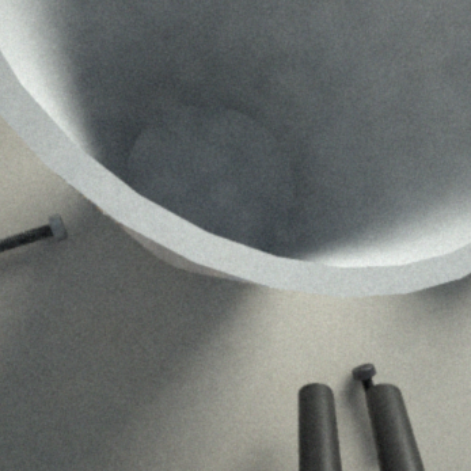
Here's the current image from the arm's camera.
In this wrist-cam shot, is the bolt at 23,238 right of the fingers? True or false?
false
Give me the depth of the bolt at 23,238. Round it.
about 0.11 meters
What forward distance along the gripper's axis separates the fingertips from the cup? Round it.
about 0.04 meters
